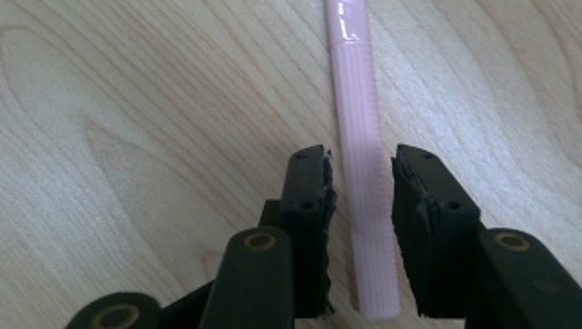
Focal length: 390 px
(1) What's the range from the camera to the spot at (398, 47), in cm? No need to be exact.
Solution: roughly 12 centimetres
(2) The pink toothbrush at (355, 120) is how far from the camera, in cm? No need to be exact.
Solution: roughly 12 centimetres
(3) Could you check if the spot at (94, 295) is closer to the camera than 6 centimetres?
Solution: no
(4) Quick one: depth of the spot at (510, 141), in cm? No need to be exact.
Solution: roughly 12 centimetres
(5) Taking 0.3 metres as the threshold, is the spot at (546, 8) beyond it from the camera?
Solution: no
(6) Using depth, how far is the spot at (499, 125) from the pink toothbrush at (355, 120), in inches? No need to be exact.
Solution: roughly 2 inches
